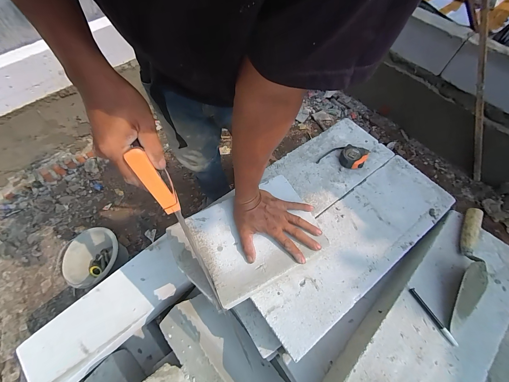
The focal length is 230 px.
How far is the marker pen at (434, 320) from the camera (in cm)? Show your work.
Opposite edges: (409, 288), (457, 346)
Actual size across the view ≈ 16.3 cm
Size in the image = √((457 - 409)² + (346 - 288)²) = 75 px
Distance from the camera = focal length × actual size / size in the image = 230 × 16.3 / 75 = 50.0 cm
